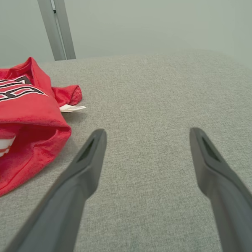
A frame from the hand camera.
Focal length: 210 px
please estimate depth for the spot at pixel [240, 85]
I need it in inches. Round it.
about 13 inches

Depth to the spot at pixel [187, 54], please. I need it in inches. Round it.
about 18 inches

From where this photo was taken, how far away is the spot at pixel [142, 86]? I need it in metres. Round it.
about 0.33 metres

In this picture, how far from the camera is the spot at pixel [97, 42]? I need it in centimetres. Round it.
about 72 centimetres

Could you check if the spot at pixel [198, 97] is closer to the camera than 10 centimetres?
no

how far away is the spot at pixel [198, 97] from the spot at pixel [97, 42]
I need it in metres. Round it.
about 0.52 metres

